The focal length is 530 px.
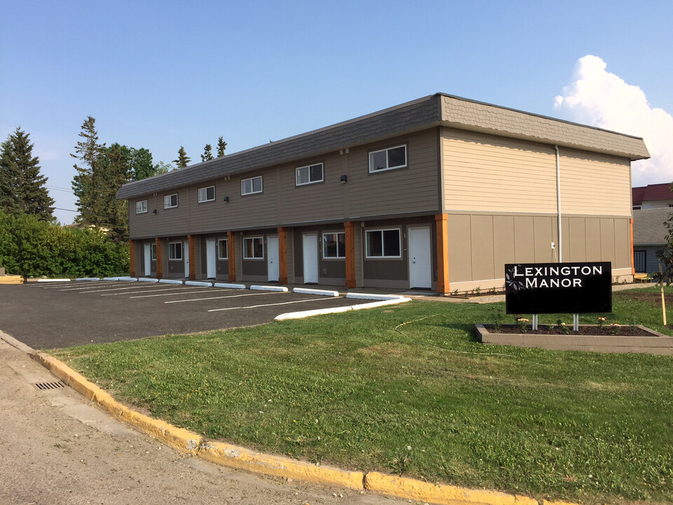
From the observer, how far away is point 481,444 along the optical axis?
4574 millimetres

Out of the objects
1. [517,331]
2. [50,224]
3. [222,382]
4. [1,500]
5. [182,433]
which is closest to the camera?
[1,500]

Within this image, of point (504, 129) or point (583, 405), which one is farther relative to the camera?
point (504, 129)

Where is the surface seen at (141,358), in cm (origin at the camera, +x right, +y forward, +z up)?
(-297, 807, -162)

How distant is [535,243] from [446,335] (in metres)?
12.4

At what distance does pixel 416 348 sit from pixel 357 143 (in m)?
12.3

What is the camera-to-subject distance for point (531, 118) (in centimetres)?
1947

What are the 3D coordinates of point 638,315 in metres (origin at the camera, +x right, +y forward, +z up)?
(6.38, 11.21, -1.33)

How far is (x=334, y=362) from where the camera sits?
7539 millimetres

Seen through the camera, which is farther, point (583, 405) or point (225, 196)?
point (225, 196)

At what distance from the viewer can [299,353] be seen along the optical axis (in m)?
8.11

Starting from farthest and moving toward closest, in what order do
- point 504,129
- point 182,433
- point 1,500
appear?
point 504,129, point 182,433, point 1,500

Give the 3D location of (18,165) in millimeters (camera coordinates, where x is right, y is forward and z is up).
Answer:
(-40873, 68188, 11221)

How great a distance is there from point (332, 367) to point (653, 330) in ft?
19.5

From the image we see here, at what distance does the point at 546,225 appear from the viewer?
20.6 metres

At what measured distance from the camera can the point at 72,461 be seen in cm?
475

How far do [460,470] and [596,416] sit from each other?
190 centimetres

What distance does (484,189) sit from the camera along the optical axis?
18.6m

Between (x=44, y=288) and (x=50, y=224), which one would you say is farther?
(x=50, y=224)

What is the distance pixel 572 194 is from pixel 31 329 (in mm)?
19714

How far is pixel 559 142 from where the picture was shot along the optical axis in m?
20.8

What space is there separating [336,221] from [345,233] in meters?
0.56

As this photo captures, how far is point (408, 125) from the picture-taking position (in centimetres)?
1734
